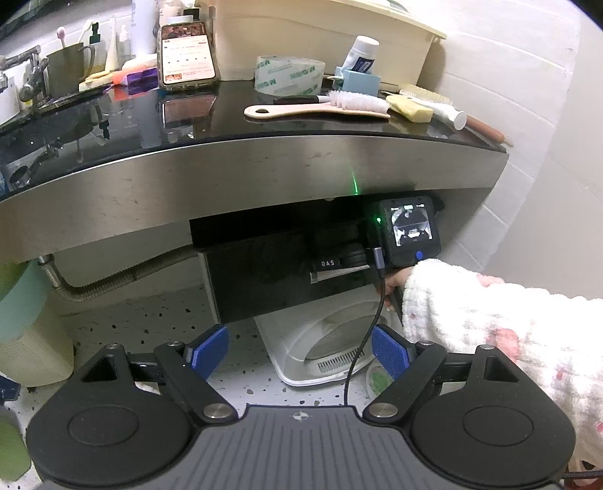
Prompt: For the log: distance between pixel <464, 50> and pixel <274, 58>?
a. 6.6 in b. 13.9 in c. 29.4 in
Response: b

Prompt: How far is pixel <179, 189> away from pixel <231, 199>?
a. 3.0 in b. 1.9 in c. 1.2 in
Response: b

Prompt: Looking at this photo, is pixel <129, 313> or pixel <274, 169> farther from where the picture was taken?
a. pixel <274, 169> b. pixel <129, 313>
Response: b

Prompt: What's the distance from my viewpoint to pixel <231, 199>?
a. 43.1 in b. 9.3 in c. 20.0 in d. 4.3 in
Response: b

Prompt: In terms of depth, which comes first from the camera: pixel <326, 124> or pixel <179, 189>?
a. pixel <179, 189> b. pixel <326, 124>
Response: a

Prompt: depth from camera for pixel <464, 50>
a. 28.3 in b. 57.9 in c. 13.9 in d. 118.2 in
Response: c

